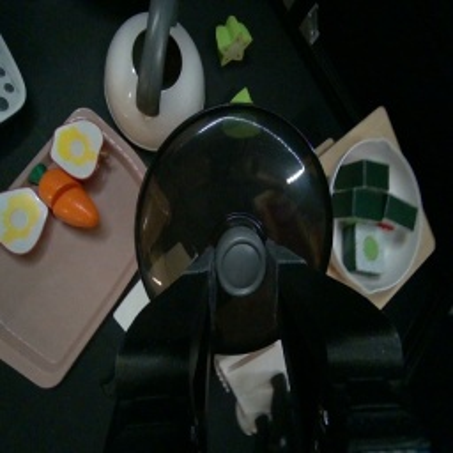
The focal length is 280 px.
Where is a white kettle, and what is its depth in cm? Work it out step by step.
Position in the image: (168, 91)
Edges: (107, 95), (199, 55)
Apparent span = √((199 - 107)² + (95 - 55)²) = 100 px
Real span ≈ 12.8 cm
Depth = focal length × real span / apparent span = 280 × 12.8 / 100 = 35.8 cm
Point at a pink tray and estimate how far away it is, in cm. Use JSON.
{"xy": [55, 296], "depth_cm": 35.6}
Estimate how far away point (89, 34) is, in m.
0.40
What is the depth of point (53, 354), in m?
0.35
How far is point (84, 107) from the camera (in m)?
0.39
